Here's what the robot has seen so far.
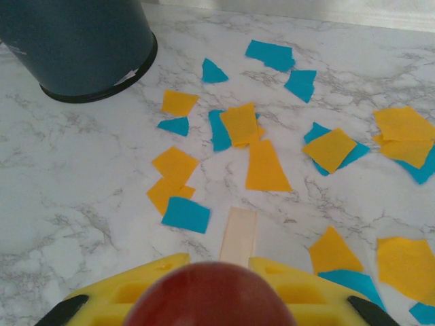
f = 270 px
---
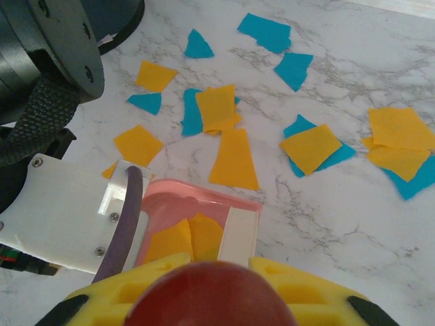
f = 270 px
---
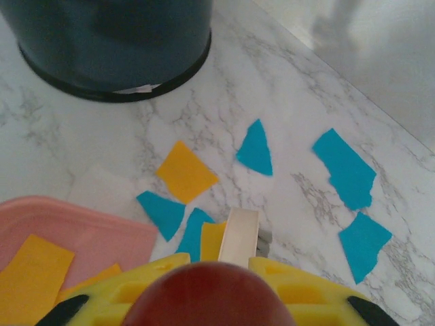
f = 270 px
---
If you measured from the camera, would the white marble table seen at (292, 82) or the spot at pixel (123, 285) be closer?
spot at pixel (123, 285)
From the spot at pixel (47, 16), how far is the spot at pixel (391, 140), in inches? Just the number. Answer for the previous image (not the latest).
13.2
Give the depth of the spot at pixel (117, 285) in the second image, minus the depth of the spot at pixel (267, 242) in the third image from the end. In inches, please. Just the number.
-9.1
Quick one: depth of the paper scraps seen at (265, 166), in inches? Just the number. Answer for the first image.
13.8
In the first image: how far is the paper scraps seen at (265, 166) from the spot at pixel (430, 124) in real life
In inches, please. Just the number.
8.9
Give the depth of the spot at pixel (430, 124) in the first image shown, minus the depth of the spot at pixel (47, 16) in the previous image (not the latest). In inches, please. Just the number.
10.5
